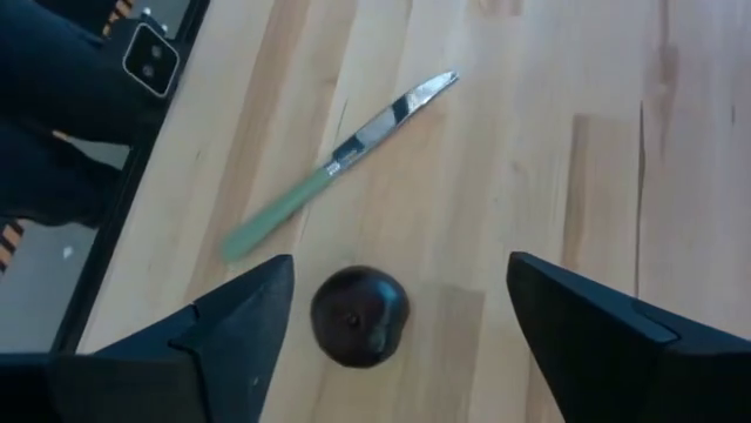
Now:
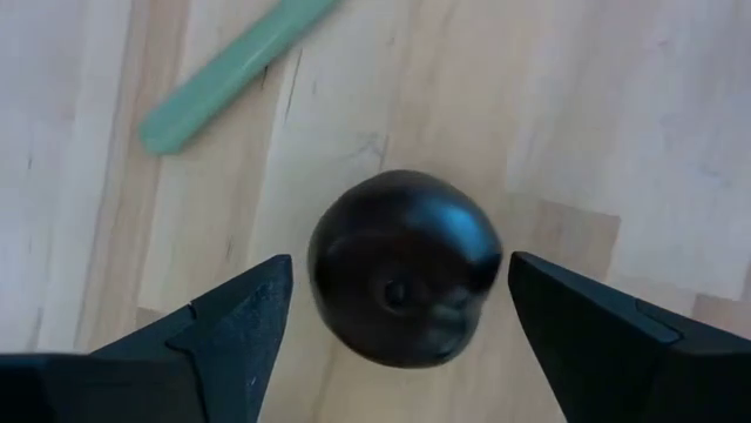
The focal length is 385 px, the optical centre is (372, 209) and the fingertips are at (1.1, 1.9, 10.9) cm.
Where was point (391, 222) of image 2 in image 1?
[349, 287]
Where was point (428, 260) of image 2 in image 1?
[371, 301]
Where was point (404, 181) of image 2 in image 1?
[359, 269]
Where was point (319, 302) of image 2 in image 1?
[315, 332]
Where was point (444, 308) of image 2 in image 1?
[378, 328]
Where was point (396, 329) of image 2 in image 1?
[352, 339]
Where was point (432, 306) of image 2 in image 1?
[371, 327]
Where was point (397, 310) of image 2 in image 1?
[353, 329]
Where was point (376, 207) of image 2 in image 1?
[342, 281]
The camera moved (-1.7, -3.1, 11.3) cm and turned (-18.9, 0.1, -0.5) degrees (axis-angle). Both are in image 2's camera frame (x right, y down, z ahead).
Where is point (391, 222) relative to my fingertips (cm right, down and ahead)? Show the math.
In image 1: (349, 287)
Lens distortion: small
With the camera's turn undone = (349, 287) rotated by (18.9, -0.1, 0.5) degrees = (348, 158)
Disparity in y = 158 − 222 = -64 px
Pixels from centre = 158 − 209 = -51 px
Depth = (focal length × move down − pixels from centre × move ahead) ÷ disparity = (385 × (-3.1) − (-51) × 11.3) ÷ (-64) = (-1193.5 − (-576.3)) ÷ (-64) = -617.2 ÷ (-64) = 9.6 cm
Right of the camera = (x − centre x) × depth ÷ focal length = (391 − 372) × 9.6 ÷ 385 = 0.5 cm
Down from the camera = (y − centre y) × depth ÷ focal length = (222 − 209) × 9.6 ÷ 385 = 0.3 cm
From the fingertips = (right, down, depth) − fingertips = (0.5, 0.3, 9.6) − (1.1, 1.9, 10.9) = (-0.6, -1.6, -1.3) cm
Between the fingers? no
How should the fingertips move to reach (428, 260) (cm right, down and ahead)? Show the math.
In image 1: (371, 301)
Lens distortion: small
With the camera's turn undone = (371, 301) rotated by (18.9, -0.1, 0.5) degrees = (370, 172)
Disparity in y = 172 − 260 = -88 px
Pixels from centre = 172 − 209 = -37 px
Depth = (focal length × move down − pixels from centre × move ahead) ÷ disparity = (385 × (-3.1) − (-37) × 11.3) ÷ (-88) = (-1193.5 − (-418.1)) ÷ (-88) = -775.4 ÷ (-88) = 8.8 cm
Right of the camera = (x − centre x) × depth ÷ focal length = (428 − 372) × 8.8 ÷ 385 = 1.3 cm
Down from the camera = (y − centre y) × depth ÷ focal length = (260 − 209) × 8.8 ÷ 385 = 1.2 cm
From the fingertips = (right, down, depth) − fingertips = (1.3, 1.2, 8.8) − (1.1, 1.9, 10.9) = (0.2, -0.7, -2.1) cm
Between the fingers? maybe
